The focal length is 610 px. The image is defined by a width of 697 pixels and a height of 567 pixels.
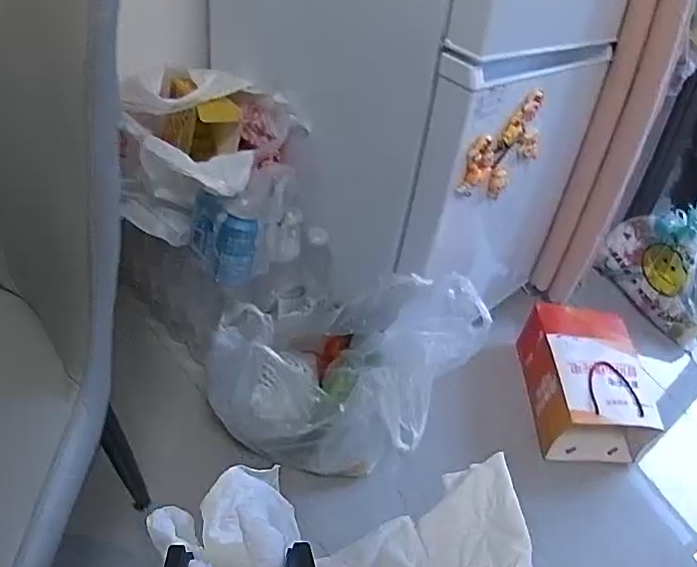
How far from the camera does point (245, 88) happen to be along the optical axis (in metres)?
0.975

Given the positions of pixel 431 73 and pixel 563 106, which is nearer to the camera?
pixel 431 73

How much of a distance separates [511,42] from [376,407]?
0.483m

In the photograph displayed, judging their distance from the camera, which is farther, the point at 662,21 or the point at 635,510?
the point at 635,510

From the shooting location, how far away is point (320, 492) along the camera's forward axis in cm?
87.2

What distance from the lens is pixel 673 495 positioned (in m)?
0.986

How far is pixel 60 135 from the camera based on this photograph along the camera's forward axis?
0.364 m

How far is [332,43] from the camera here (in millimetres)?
822

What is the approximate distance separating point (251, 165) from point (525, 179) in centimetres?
42.4

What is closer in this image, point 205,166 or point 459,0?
point 459,0

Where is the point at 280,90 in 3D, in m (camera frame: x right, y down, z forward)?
(-0.097, -0.314, 0.952)

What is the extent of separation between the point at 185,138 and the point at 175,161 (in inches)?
5.63

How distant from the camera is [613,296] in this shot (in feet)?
4.388

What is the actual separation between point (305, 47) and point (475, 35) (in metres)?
0.296

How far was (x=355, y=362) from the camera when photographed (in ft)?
2.860

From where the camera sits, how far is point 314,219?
3.371 feet

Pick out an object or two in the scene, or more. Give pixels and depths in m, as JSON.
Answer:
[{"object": "white fridge", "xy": [395, 22], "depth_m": 0.727}, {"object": "orange paper bag", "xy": [584, 390], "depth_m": 0.963}, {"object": "glossy floor", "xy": [683, 549], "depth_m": 0.908}]

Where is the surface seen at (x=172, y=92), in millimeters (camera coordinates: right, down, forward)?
(-271, -322, 943)
